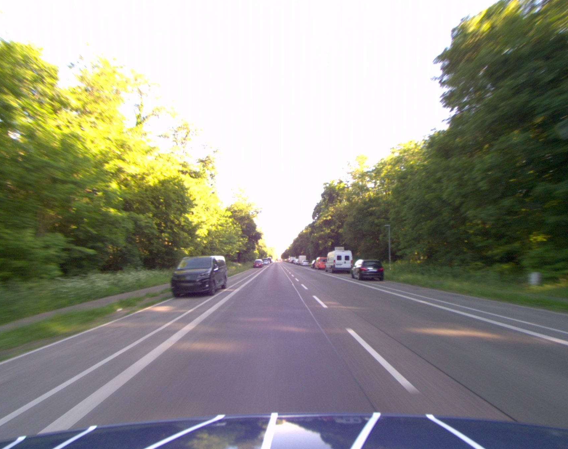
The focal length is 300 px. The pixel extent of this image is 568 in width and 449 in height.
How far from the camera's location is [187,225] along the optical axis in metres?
26.0

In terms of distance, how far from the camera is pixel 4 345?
21.3 ft

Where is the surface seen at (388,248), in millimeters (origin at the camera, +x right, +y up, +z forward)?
(13669, -3306, 40338)

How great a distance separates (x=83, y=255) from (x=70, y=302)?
3.51 m

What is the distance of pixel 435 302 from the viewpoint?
434 inches

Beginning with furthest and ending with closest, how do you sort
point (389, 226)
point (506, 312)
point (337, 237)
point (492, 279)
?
point (337, 237)
point (389, 226)
point (492, 279)
point (506, 312)

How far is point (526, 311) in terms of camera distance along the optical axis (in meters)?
9.37

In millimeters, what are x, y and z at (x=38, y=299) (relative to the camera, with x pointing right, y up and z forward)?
(-9345, -2832, 10890)

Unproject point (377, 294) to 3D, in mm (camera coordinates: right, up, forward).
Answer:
(4143, -3188, 13426)

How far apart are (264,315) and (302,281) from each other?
13.0m

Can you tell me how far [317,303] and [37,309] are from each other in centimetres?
1021

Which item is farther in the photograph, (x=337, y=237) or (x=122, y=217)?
(x=337, y=237)

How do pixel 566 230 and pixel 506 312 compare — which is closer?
pixel 506 312

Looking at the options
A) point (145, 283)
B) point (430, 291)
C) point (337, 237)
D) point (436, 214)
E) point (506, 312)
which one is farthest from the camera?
point (337, 237)

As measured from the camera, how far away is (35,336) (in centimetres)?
707

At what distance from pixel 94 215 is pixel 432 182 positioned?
23.5 m

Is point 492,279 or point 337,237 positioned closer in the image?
point 492,279

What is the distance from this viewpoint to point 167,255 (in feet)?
92.8

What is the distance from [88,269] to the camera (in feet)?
55.7

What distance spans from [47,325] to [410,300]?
12.2 meters

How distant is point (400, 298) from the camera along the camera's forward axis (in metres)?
12.4

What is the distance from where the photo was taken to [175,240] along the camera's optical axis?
1096 inches

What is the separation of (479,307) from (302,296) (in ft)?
20.9
